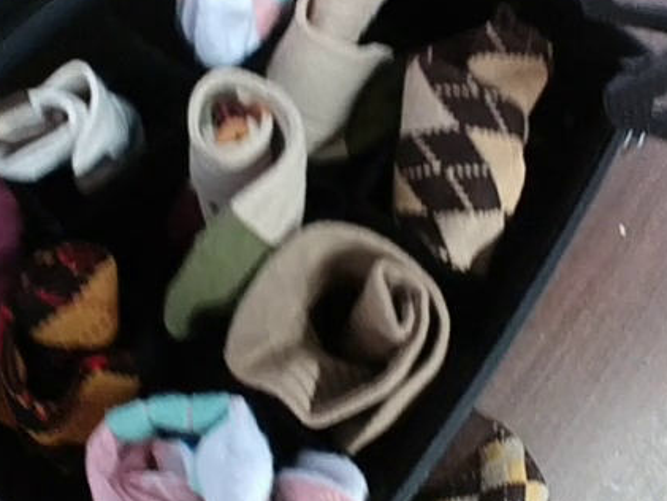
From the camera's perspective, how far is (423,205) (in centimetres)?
21.2

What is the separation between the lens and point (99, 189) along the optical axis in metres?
0.20

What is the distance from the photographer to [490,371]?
17.4cm

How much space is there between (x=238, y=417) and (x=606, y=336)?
0.21 metres

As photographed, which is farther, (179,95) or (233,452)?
(179,95)

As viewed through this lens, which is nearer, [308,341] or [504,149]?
[308,341]

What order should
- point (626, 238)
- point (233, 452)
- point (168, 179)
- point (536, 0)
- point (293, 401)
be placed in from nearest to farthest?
1. point (233, 452)
2. point (293, 401)
3. point (168, 179)
4. point (536, 0)
5. point (626, 238)

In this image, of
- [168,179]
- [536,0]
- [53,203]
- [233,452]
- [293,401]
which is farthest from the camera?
[536,0]

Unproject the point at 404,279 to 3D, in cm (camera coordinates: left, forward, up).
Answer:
(-2.4, 17.6, -1.0)

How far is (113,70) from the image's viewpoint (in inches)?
9.39

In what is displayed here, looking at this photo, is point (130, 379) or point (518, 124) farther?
point (518, 124)

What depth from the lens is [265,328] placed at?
16.7 cm

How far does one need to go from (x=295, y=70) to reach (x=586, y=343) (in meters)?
0.20

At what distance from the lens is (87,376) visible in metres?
0.17

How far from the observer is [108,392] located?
0.17 m

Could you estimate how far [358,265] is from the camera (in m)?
0.18

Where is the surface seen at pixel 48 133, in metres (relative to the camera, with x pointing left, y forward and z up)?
(0.105, 0.175, 0.043)

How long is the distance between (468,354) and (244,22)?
16.1 centimetres

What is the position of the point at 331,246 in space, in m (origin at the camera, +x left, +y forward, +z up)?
(0.001, 0.178, 0.001)

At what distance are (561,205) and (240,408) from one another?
0.485 feet

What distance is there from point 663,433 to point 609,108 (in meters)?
0.20

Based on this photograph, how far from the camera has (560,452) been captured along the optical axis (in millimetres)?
240

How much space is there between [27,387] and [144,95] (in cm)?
15.1
